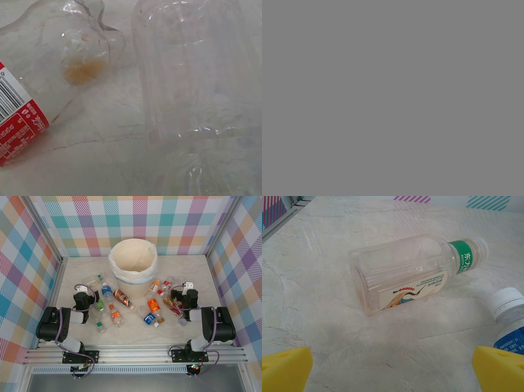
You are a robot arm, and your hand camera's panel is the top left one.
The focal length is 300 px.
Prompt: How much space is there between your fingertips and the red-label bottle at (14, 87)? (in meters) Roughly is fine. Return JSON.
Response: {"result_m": 0.08}

